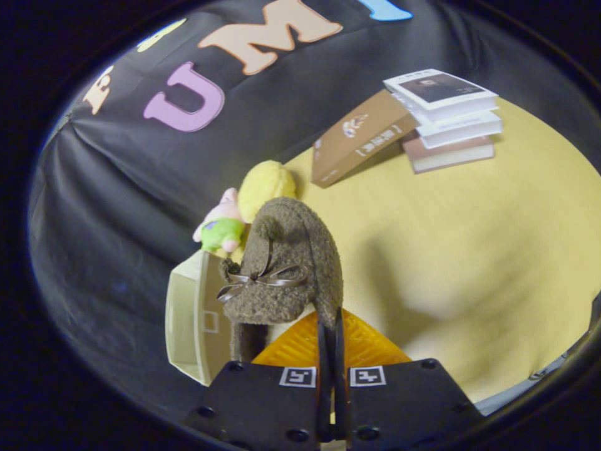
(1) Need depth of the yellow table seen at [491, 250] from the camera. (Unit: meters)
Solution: Approximately 0.193 meters.
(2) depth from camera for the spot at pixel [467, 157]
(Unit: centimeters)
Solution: Approximately 24.6 centimeters.
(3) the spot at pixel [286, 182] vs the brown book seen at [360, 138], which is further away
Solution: The spot at pixel [286, 182].
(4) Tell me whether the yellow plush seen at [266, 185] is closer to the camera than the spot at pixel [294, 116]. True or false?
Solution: True.
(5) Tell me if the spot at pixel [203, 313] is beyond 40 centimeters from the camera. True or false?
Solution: False.
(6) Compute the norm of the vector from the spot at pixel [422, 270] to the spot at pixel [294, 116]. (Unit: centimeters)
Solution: Approximately 64.3 centimeters.
